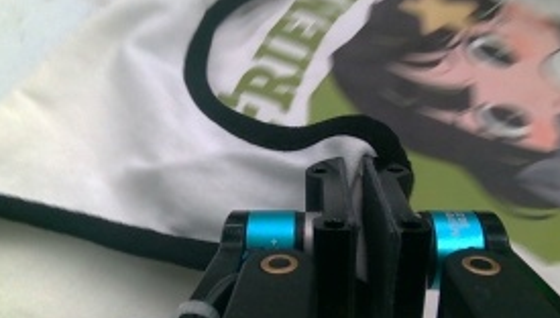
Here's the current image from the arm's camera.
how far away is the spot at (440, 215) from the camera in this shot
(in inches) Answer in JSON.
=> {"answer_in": 3.4}
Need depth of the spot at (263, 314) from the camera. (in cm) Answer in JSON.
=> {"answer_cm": 6.0}
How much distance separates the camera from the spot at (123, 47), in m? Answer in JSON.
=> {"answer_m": 0.202}
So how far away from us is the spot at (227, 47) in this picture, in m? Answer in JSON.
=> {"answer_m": 0.208}
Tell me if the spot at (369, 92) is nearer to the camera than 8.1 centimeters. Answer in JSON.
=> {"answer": false}
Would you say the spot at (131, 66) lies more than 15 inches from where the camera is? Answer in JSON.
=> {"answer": false}
